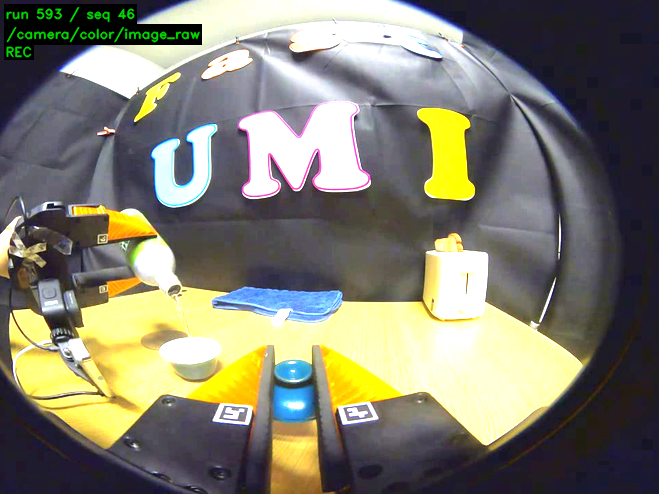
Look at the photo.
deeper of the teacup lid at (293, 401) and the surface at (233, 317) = The surface at (233, 317).
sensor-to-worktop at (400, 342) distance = 0.336 m.
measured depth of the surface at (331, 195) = 0.577 m.
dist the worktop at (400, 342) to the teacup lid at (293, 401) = 0.308 m.
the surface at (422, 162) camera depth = 0.497 m.
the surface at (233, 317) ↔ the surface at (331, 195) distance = 0.442 m.
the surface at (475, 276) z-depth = 0.358 m.
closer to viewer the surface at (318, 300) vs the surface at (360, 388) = The surface at (360, 388).
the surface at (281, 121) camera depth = 0.553 m.
